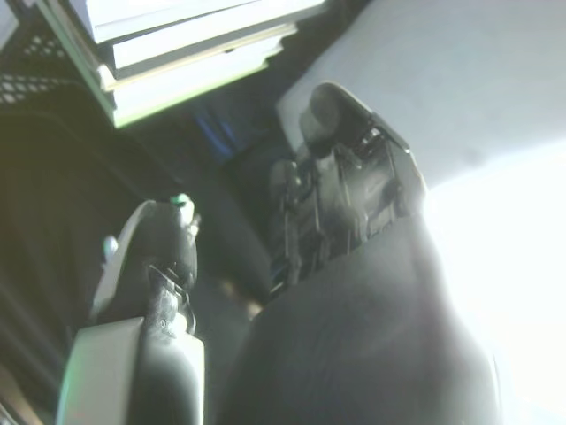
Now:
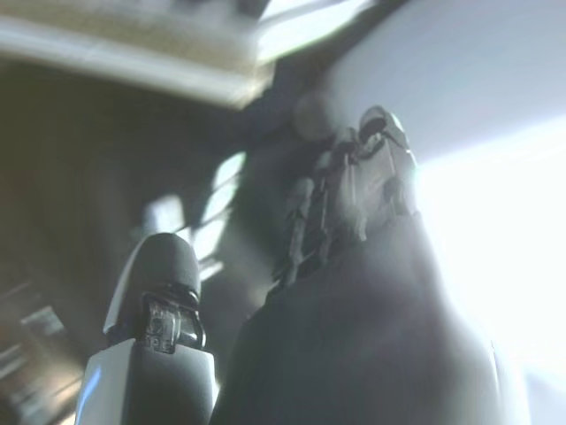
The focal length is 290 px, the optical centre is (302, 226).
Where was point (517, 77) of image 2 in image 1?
[433, 110]
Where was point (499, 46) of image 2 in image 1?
[411, 77]
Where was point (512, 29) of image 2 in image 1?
[421, 59]
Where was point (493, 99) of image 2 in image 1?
[413, 132]
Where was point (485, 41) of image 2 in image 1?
[398, 71]
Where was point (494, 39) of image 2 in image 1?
[406, 69]
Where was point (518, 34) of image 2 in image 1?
[428, 64]
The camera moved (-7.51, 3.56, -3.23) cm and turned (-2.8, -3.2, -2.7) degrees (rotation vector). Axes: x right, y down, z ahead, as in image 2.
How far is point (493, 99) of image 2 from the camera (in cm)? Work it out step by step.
Same point in image 1: (413, 132)
Lens distortion: small
Corrected for the turn = (413, 132) rotated by (2.8, 3.2, 2.7) degrees = (439, 120)
Parallax in x = 439 - 493 = -54 px
Pixels from centre = 439 - 302 = 137 px
Depth = (focal length · move right - pixels from centre · move ahead) / parallax = (290 · (-7.51) - 137 · (-3.23)) / (-54) = (-2177.9 - (-442.51)) / (-54) = -1735.39 / (-54) = 32.1 cm
